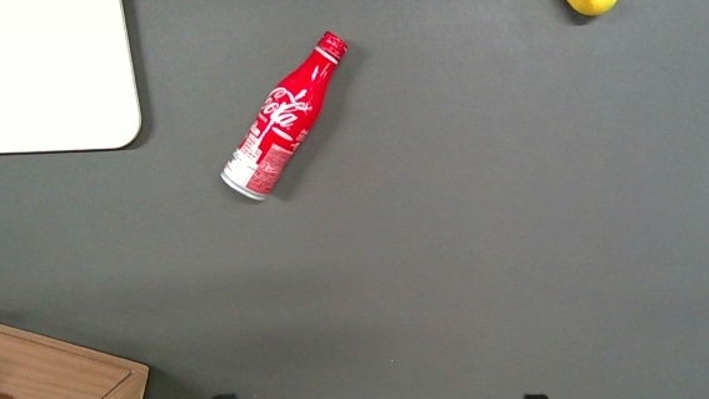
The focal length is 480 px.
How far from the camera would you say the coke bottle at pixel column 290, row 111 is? About 47.8 cm.
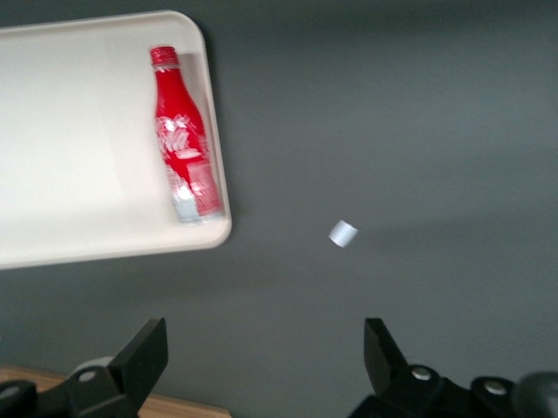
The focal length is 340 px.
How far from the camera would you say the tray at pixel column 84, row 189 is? About 40.9 cm.
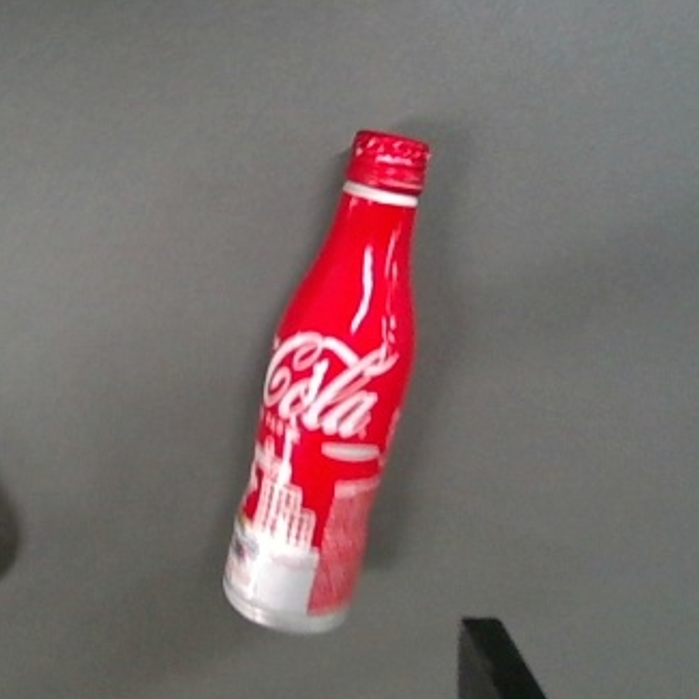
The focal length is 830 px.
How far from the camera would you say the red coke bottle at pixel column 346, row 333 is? About 28.3 cm.
